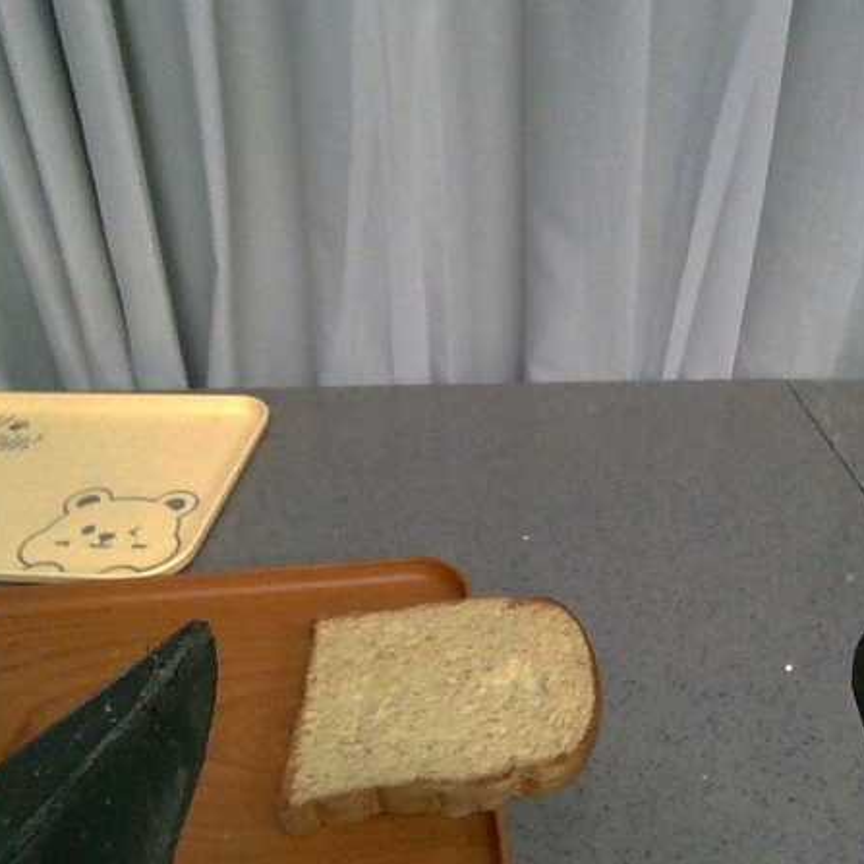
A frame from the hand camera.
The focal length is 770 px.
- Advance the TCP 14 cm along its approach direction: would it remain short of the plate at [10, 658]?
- yes
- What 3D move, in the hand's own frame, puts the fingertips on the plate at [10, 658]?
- left by 10.4 in / down by 9.1 in / forward by 9.4 in
